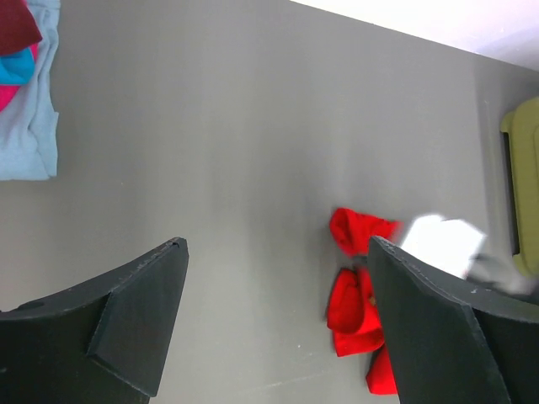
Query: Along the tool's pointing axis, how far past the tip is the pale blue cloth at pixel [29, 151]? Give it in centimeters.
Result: 13.4 centimeters
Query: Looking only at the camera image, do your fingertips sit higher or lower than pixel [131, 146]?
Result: Lower
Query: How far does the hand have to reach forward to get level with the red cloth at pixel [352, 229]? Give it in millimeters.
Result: 181 millimeters
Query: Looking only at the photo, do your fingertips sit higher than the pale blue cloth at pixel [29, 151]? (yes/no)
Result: No
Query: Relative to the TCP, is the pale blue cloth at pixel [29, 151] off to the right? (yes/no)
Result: No
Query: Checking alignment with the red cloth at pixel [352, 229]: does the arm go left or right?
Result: Right
